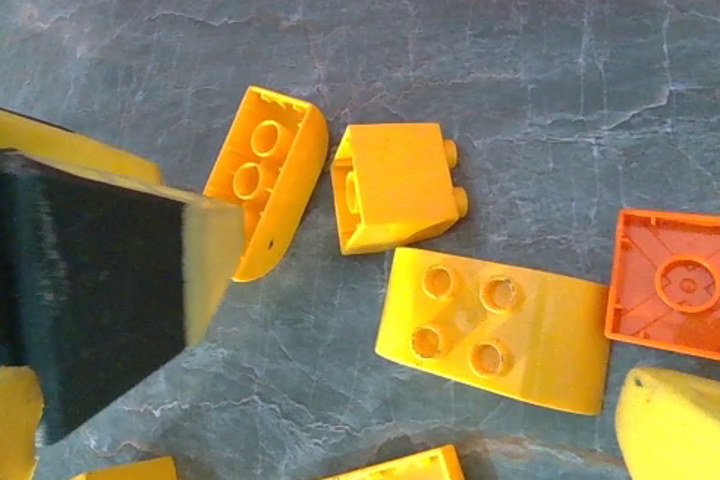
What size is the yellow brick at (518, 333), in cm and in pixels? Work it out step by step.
Actual size ~ 5.9 cm
Endpoints: (385, 306), (608, 352)
Apparent size = sqrt((608 - 385)**2 + (352 - 306)**2) = 228 px
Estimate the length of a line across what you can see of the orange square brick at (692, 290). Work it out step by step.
Actual size ~ 3.1 cm
Endpoints: (688, 353), (699, 215)
Apparent size = sqrt((699 - 688)**2 + (353 - 215)**2) = 138 px
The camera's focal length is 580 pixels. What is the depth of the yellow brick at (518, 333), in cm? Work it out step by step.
Depth = focal length * actual size / apparent size = 580 * 5.9 / 228 = 15.0 cm
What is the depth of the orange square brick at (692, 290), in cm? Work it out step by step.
Depth = focal length * actual size / apparent size = 580 * 3.1 / 138 = 13.0 cm
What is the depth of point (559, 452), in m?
0.15
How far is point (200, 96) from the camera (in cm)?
25.7
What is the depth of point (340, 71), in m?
0.22
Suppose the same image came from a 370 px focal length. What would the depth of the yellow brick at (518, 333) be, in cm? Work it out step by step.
Depth = focal length * actual size / apparent size = 370 * 5.9 / 228 = 9.6 cm
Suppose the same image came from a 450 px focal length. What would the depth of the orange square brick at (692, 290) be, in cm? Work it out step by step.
Depth = focal length * actual size / apparent size = 450 * 3.1 / 138 = 10.1 cm
